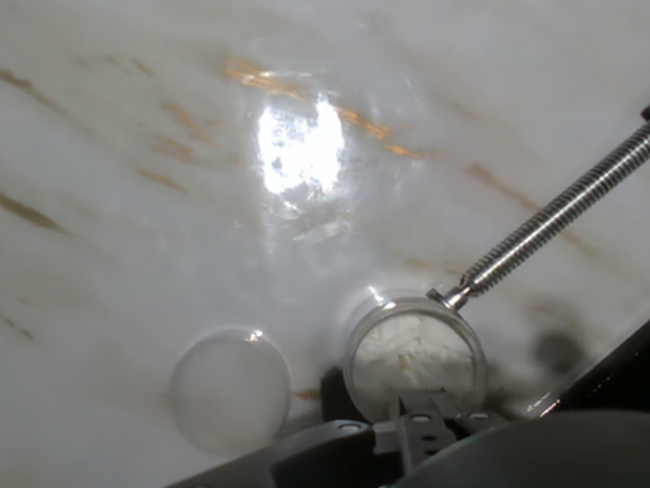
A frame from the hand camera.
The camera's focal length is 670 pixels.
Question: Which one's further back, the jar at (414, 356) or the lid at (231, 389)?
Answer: the lid

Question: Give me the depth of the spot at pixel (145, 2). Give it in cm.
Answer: Looks like 37.6 centimetres.

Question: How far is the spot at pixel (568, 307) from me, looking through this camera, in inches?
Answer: The depth is 14.8 inches.

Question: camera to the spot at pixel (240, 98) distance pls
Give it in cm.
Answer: The camera is 37.6 centimetres from the spot at pixel (240, 98).

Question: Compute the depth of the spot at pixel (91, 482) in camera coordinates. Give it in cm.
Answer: Estimated at 37.5 centimetres.

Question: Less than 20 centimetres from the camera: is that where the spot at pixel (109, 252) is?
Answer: no

